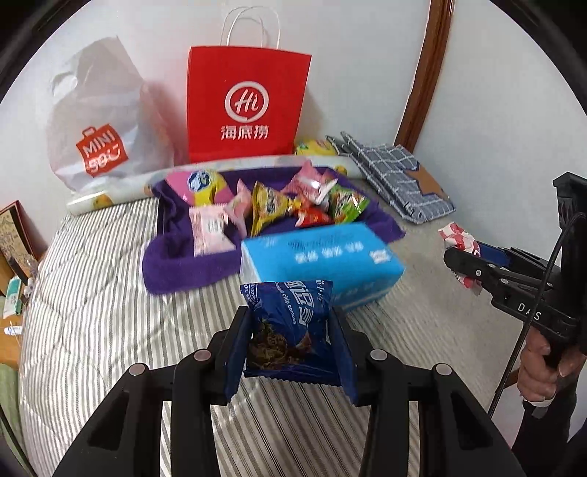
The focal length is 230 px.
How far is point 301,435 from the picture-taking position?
0.459ft

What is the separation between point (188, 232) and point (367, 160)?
39.7cm

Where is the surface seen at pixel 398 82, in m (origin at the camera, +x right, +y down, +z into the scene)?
(0.348, -0.549, 0.494)

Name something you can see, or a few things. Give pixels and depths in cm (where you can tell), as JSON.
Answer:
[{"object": "purple cloth", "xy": [183, 264], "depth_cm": 20.8}, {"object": "blue tissue pack", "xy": [320, 261], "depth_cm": 20.4}, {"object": "dark blue cookie packet", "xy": [290, 327], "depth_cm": 10.6}, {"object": "red paper bag", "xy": [247, 106], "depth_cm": 35.4}, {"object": "white plastic bag", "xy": [98, 121]}]

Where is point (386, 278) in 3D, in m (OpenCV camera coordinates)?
(0.098, 0.024, 0.213)

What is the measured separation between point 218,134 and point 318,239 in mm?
314

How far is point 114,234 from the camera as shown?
26.8 cm

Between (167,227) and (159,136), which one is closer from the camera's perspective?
(167,227)

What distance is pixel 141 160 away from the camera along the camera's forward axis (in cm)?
31.1

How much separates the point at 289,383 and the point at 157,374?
0.135m

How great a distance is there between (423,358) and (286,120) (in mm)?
465

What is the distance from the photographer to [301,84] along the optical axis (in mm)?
347

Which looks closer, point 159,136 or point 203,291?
point 203,291

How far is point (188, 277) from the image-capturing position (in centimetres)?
21.8

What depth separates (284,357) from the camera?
103 millimetres

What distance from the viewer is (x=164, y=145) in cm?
34.5

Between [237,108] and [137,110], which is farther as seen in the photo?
[237,108]

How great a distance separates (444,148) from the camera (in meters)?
0.535
